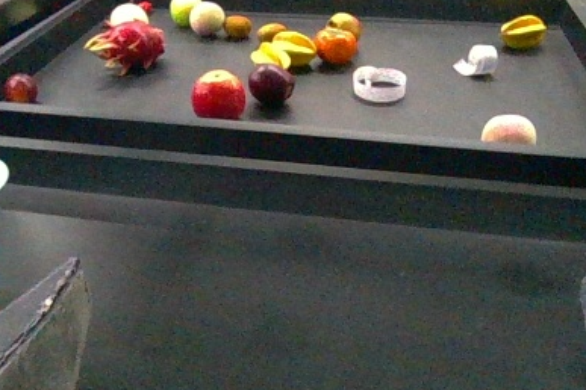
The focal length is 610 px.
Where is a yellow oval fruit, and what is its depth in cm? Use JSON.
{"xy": [523, 34], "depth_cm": 134.3}
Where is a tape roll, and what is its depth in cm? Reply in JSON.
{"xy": [374, 85], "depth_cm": 119.8}
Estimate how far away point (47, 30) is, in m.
1.324
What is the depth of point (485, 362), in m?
0.629
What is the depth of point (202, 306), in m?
0.703
